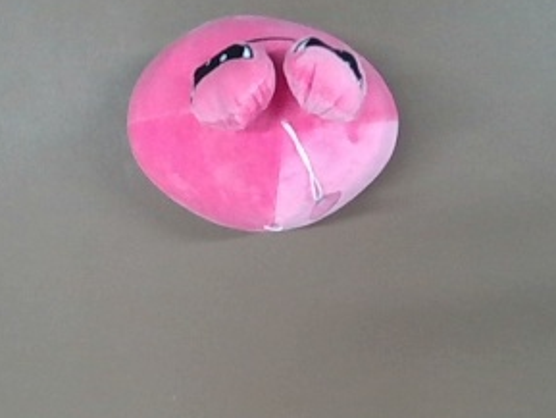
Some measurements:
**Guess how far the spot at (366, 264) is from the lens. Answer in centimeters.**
Approx. 63.3cm.

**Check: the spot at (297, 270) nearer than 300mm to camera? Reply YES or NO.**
NO.

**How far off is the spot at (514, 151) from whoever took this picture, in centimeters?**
Approx. 62.7cm.

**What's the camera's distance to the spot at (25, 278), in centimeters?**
Approx. 62.5cm.

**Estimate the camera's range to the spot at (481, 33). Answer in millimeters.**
Approx. 616mm.

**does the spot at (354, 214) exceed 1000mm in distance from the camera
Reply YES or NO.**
NO.

